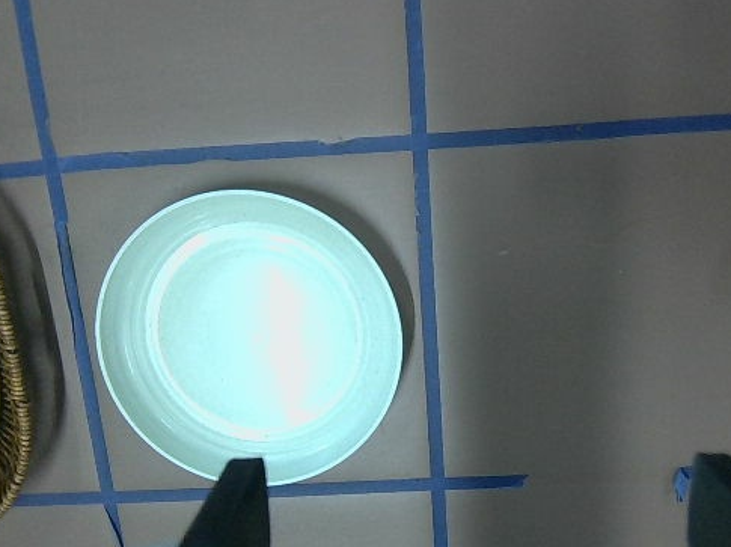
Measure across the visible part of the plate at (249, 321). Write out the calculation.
True span ≈ 19.6 cm
Opposite edges: (97, 324), (401, 347)
Span in the image = √((401 - 97)² + (347 - 324)²) = 305 px
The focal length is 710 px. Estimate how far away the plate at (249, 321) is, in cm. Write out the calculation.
Distance = focal length × true span / span in the image = 710 × 19.6 / 305 = 45.6 cm
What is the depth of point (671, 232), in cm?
45.1
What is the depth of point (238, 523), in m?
0.123
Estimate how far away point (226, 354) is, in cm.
47.1
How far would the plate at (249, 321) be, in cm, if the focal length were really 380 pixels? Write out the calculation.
Distance = focal length × true span / span in the image = 380 × 19.6 / 305 = 24.4 cm
